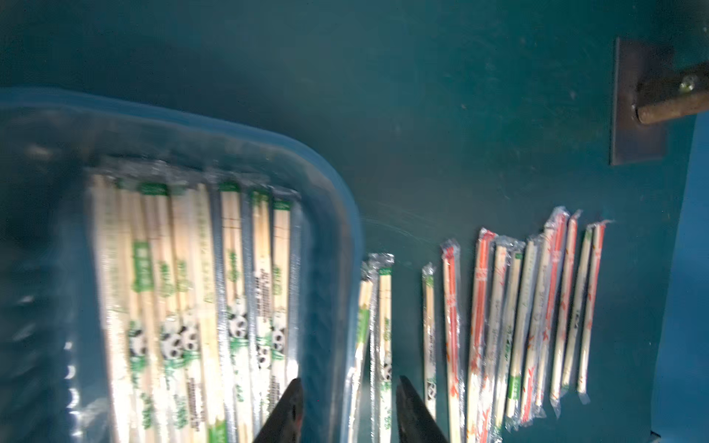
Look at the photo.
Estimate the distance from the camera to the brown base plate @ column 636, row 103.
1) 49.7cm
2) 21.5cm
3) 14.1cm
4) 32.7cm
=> 4) 32.7cm
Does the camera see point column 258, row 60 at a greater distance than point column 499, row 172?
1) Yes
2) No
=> 2) No
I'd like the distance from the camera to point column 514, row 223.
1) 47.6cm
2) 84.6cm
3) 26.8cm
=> 3) 26.8cm
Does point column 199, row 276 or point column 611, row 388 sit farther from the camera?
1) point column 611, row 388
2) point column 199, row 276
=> 1) point column 611, row 388
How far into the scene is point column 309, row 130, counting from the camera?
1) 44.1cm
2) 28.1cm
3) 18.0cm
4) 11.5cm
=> 3) 18.0cm
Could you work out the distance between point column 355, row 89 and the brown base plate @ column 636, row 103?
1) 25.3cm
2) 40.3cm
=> 2) 40.3cm
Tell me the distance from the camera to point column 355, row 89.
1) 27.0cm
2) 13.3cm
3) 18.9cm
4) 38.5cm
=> 3) 18.9cm
